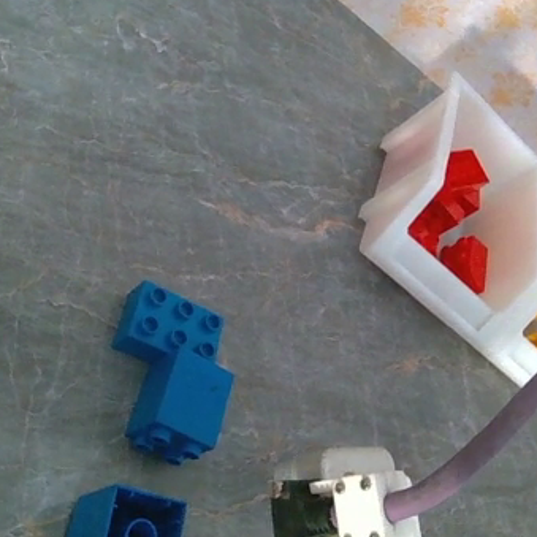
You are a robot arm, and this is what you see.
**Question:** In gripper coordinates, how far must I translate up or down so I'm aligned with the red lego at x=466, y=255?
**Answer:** Down 138 mm

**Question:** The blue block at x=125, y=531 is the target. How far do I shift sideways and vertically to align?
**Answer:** Left 58 mm and down 121 mm

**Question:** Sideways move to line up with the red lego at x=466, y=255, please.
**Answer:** Right 142 mm

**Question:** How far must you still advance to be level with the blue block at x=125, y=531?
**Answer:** 94 mm

